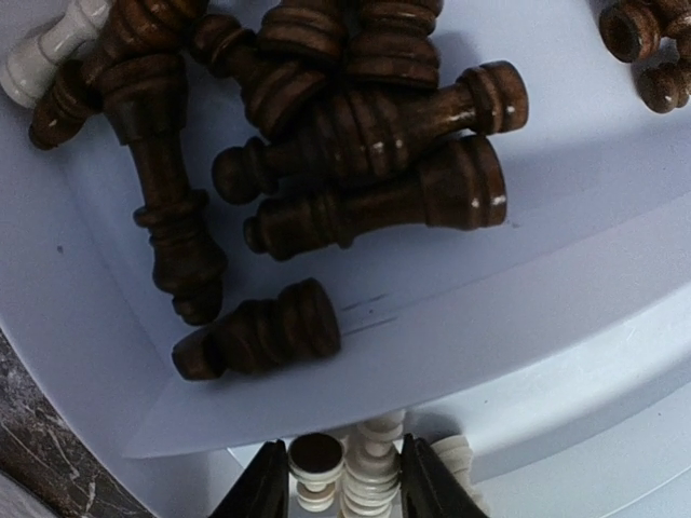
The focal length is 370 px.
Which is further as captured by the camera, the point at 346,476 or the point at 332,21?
the point at 346,476

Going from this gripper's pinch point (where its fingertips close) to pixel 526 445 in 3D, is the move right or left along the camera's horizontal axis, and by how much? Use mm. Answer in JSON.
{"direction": "right", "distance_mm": 60}

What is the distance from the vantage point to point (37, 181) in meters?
0.063

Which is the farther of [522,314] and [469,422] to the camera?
[469,422]

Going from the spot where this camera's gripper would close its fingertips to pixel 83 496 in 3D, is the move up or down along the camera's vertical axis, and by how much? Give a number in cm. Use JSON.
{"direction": "down", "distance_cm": 6.9}

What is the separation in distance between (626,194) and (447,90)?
55 millimetres

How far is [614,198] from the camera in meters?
0.071

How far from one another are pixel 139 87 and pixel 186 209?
0.025 metres

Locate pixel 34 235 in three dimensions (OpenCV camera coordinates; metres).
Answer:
(-0.065, -0.005, 0.061)

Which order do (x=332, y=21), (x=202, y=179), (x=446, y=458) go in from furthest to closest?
(x=446, y=458) > (x=202, y=179) > (x=332, y=21)

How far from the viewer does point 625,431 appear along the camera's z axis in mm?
100

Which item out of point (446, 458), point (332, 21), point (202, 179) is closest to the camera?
point (332, 21)

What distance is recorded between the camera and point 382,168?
0.061 m

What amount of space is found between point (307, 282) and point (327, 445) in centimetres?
4.3

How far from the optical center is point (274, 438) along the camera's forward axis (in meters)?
0.063

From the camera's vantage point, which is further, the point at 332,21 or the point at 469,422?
the point at 469,422

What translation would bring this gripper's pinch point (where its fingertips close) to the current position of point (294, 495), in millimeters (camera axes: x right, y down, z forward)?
(-17, 27, 17)

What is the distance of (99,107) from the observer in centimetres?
6.1

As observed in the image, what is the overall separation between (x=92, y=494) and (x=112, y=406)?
0.414 ft

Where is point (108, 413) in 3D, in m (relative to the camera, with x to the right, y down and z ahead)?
(-0.051, 0.034, 0.067)

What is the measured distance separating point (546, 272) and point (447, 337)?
2.7 centimetres

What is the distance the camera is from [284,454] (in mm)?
86

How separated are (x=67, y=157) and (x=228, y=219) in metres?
0.045

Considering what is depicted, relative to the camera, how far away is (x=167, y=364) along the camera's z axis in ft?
0.298

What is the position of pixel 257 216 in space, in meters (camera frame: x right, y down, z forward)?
(-0.015, -0.008, 0.068)

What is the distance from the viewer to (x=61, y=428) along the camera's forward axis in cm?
11.3

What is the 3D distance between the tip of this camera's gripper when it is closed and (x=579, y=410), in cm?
7.6
